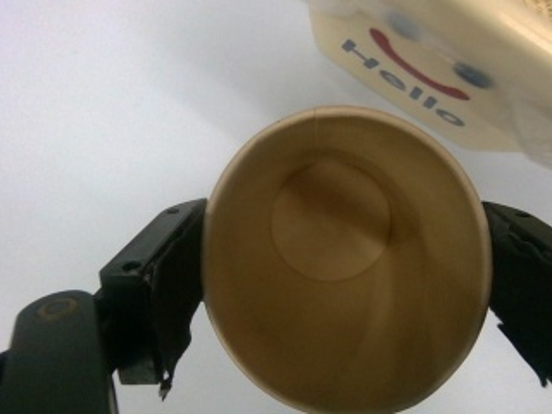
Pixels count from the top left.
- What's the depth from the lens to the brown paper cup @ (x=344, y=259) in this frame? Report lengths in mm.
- Estimated at 162 mm.
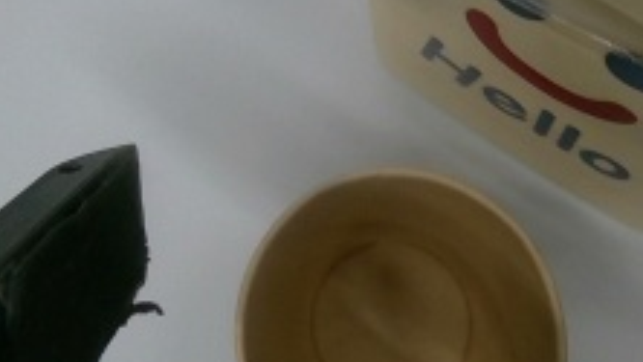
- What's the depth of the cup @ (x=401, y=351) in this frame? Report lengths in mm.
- Estimated at 215 mm.
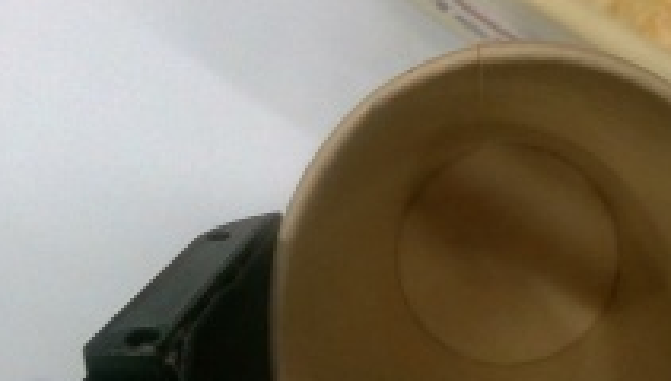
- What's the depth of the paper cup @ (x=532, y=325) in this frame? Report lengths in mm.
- Estimated at 157 mm.
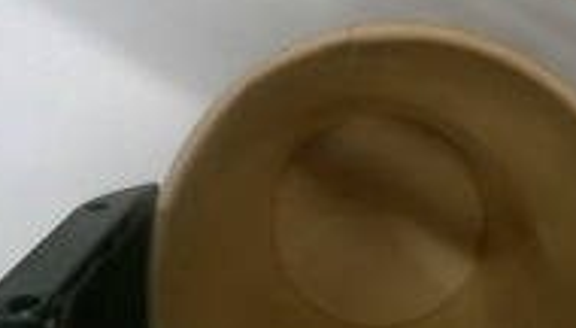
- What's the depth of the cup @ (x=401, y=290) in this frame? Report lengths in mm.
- Estimated at 162 mm.
